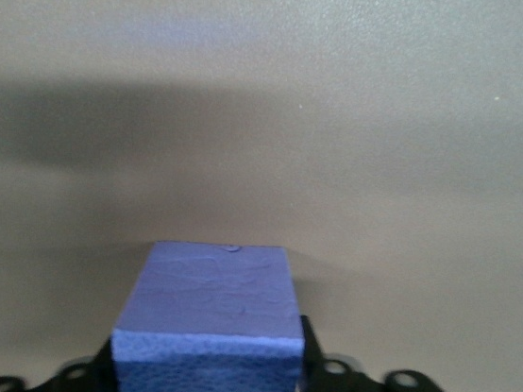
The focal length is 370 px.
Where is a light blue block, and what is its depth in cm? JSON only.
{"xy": [207, 335], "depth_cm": 10.9}
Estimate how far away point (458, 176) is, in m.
0.150
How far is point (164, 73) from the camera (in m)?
0.136
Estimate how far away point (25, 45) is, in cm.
13.2
